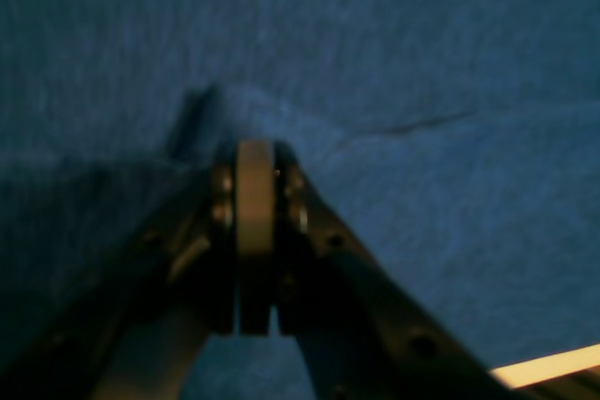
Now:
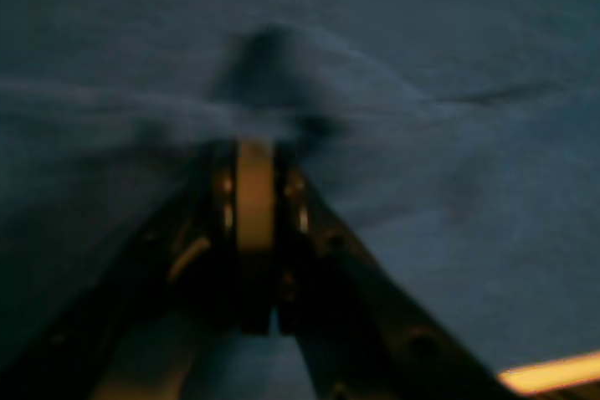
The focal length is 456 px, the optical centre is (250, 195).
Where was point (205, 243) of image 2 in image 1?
on the gripper
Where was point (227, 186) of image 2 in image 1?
on the gripper
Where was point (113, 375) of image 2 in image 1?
on the gripper
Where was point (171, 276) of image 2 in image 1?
on the gripper
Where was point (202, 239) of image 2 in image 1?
on the gripper
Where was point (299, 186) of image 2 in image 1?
on the gripper
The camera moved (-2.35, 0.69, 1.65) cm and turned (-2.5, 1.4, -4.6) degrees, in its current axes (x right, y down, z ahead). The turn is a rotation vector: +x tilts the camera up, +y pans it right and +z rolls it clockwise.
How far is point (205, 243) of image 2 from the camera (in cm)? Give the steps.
Match in image 1: it moves with the camera, so can't triangulate
Depth by eye ≈ 8.8 cm
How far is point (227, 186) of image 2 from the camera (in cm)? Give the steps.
Match in image 1: it moves with the camera, so can't triangulate
Depth by eye ≈ 10.0 cm
